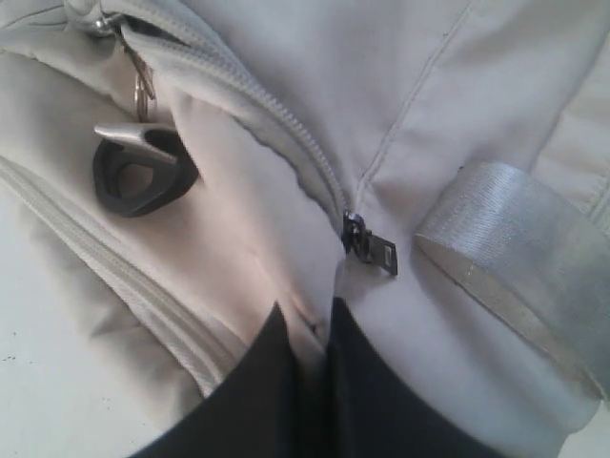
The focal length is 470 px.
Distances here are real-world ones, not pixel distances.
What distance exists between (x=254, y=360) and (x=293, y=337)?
11mm

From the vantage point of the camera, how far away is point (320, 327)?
99mm

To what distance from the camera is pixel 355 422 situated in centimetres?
6.7

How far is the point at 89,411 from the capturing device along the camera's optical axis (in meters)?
0.303

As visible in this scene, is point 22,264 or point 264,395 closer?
point 264,395

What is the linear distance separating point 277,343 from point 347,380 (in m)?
0.018

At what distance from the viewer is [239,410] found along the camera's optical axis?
0.232 feet

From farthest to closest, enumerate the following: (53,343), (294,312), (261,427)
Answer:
(53,343) > (294,312) > (261,427)

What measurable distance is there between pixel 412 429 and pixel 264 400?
0.023 meters

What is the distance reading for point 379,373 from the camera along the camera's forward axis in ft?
0.270

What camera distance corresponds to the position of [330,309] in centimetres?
10.7

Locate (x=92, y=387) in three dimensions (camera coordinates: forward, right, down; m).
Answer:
(0.308, -0.137, 0.117)

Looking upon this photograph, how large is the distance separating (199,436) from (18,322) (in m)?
0.332

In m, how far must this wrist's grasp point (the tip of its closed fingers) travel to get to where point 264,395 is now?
0.045

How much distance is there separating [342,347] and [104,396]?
270mm

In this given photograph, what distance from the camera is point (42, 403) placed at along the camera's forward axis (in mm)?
311

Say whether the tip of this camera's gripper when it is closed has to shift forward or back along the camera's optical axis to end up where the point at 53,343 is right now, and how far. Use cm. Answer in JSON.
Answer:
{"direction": "forward", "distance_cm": 20.4}

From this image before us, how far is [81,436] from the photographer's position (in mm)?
298

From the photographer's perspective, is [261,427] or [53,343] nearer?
[261,427]

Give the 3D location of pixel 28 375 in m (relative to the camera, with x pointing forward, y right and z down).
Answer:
(0.319, -0.185, 0.113)

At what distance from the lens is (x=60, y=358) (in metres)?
0.319

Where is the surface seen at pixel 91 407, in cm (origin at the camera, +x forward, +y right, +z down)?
(30.4, -13.5, 12.8)

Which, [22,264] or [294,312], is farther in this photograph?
[22,264]

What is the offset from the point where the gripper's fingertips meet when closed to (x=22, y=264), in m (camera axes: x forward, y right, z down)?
(0.229, -0.208, 0.010)

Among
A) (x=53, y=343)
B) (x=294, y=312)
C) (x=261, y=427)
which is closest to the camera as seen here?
(x=261, y=427)
